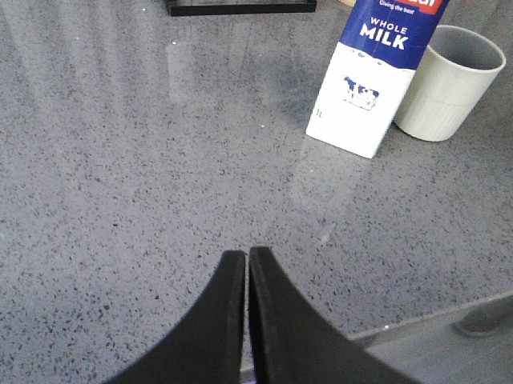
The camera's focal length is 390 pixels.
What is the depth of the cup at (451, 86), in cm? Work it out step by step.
Actual size ≈ 12.1 cm
Edges: (425, 140), (477, 33)
Apparent size = √((477 − 425)² + (140 − 33)²) = 119 px
Distance = focal length × actual size / apparent size = 390 × 12.1 / 119 = 39.7 cm
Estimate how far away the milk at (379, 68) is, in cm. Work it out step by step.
Actual size ≈ 7.1 cm
Edges: (335, 48), (409, 82)
Apparent size = √((409 − 335)² + (82 − 48)²) = 81 px
Distance = focal length × actual size / apparent size = 390 × 7.1 / 81 = 34.2 cm
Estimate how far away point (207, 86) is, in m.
0.455
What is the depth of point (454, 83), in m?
0.380
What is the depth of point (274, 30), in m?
0.556
